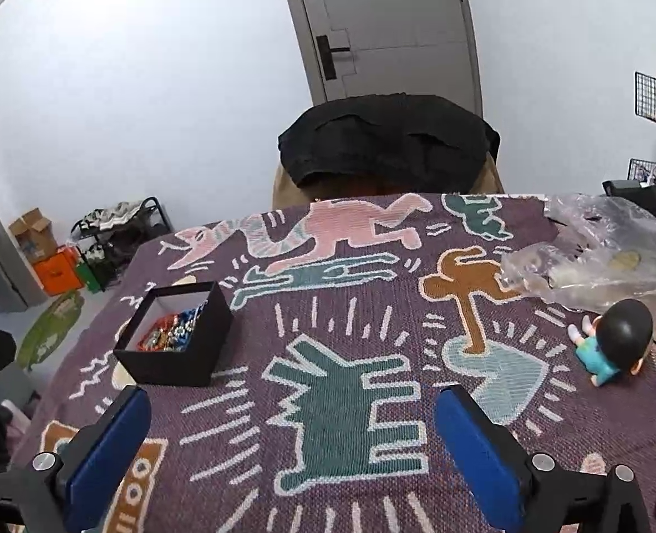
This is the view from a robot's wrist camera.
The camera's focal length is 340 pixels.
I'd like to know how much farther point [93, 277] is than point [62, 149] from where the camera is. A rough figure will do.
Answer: around 33cm
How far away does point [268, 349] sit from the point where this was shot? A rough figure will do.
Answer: around 37cm
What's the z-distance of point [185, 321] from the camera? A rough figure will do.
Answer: around 37cm
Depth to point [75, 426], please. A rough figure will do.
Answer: around 29cm
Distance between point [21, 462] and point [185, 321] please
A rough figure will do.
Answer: around 30cm
